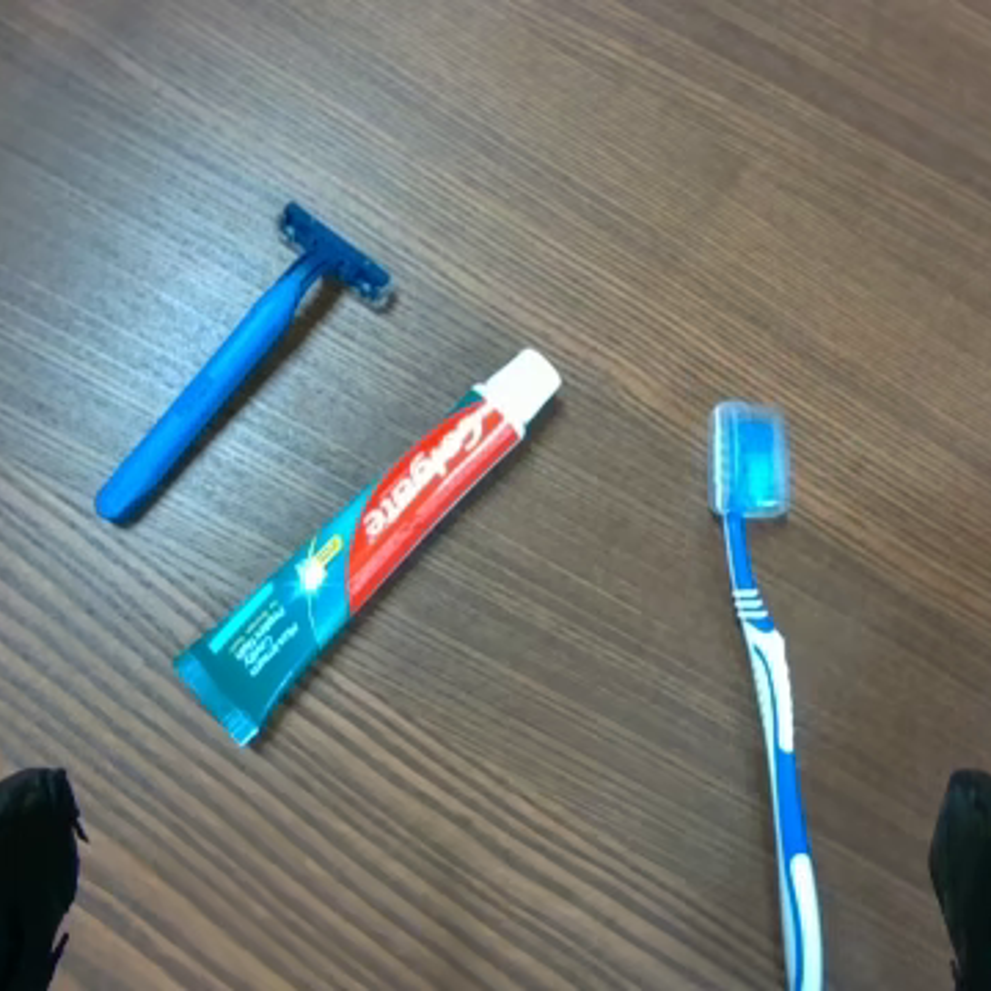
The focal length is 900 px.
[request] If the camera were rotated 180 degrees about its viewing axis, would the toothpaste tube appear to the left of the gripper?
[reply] no
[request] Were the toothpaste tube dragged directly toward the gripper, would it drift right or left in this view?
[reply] right
